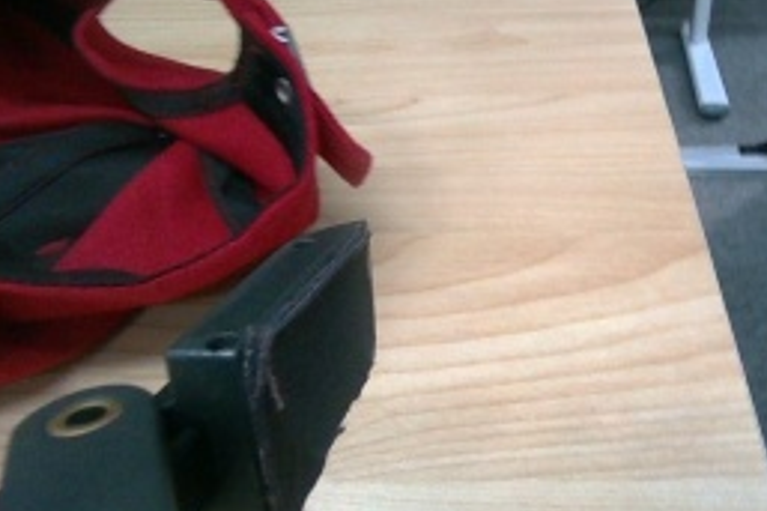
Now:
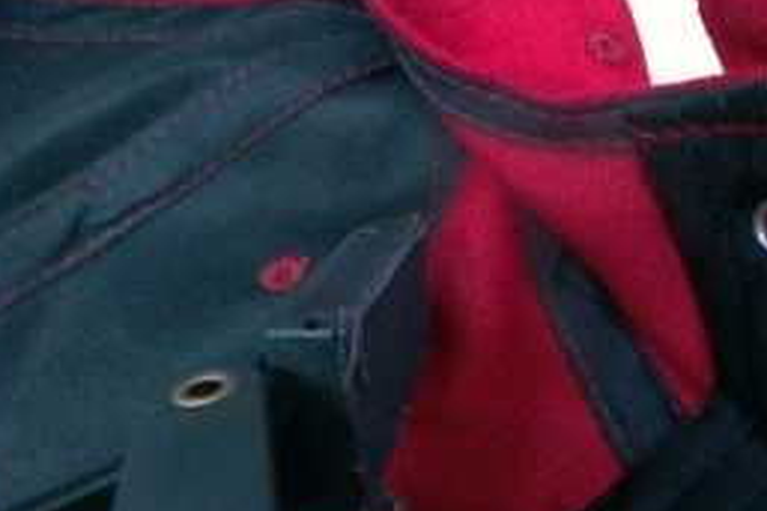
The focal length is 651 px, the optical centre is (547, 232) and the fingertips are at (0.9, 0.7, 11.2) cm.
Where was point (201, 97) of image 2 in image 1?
[5, 168]
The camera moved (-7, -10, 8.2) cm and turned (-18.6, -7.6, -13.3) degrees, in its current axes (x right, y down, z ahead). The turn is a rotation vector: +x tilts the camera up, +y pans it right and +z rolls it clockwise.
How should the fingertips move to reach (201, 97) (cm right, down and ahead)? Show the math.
Same point in image 1: (5, 168)
Lens distortion: small
With the camera's turn undone = (5, 168) rotated by (18.6, 7.6, 13.3) degrees = (138, -163)
Parallax in y = -163 − 97 = -260 px
Pixels from centre = -163 − 232 = -395 px
Depth = (focal length × move down − pixels from centre × move ahead) ÷ parallax = (651 × (-10) − (-395) × 8.2) ÷ (-260) = (-6510 − (-3239)) ÷ (-260) = -3271 ÷ (-260) = 12.6 cm
Right of the camera = (x − centre x) × depth ÷ focal length = (201 − 547) × 12.6 ÷ 651 = -6.7 cm
Down from the camera = (y − centre y) × depth ÷ focal length = (97 − 232) × 12.6 ÷ 651 = -2.6 cm
Offset = (right, down, depth) − fingertips = (-6.7, -2.6, 12.6) − (0.9, 0.7, 11.2) = (-7.6, -3.3, 1.4) cm
Between the fingers? no
